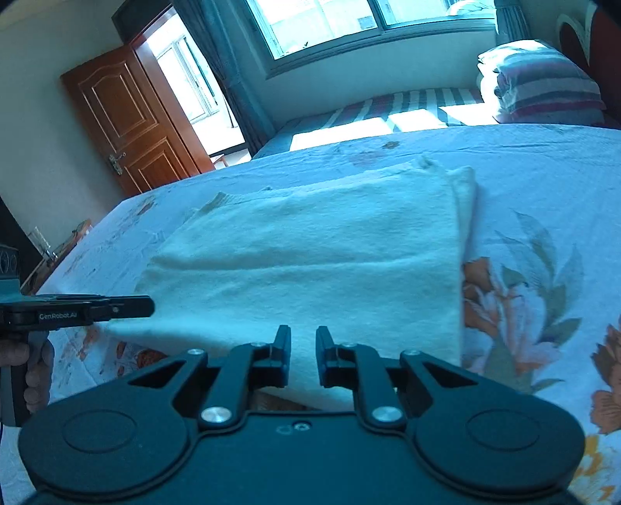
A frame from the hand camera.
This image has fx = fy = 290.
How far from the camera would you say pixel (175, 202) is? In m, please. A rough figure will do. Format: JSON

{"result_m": 0.63}

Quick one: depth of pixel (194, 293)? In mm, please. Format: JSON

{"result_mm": 293}

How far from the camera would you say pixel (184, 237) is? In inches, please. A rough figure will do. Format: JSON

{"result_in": 16}

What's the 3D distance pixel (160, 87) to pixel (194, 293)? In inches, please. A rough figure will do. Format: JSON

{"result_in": 110}

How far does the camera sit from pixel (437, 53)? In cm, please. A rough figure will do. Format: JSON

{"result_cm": 124}

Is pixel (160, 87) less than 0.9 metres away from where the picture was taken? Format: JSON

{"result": false}

